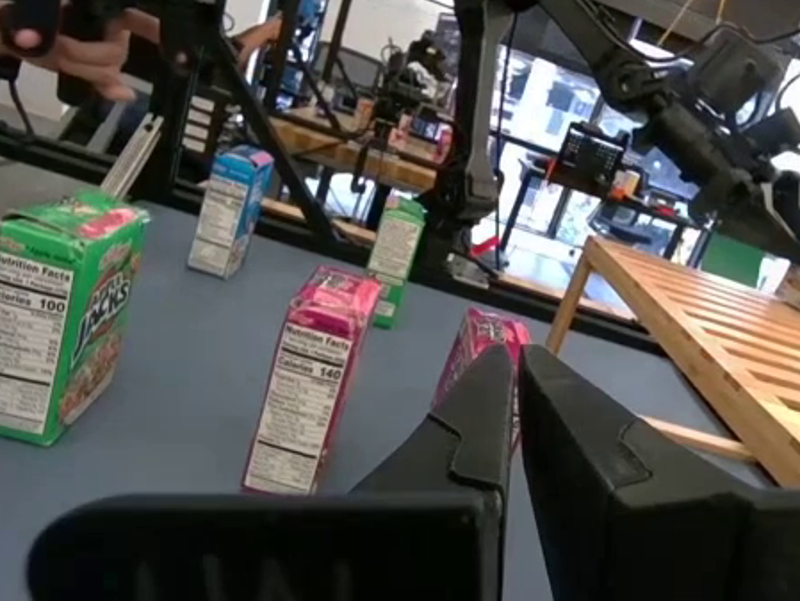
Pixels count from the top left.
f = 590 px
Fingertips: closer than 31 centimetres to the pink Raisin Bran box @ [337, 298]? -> yes
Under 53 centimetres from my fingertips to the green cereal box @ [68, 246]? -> yes
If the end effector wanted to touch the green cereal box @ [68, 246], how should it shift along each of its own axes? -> left: 19.7 centimetres, then down: 2.3 centimetres, then forward: 16.3 centimetres
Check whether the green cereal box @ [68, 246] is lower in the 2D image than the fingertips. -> no
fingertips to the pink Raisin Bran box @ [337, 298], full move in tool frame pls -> left: 8.0 centimetres, then down: 6.0 centimetres, then forward: 19.1 centimetres
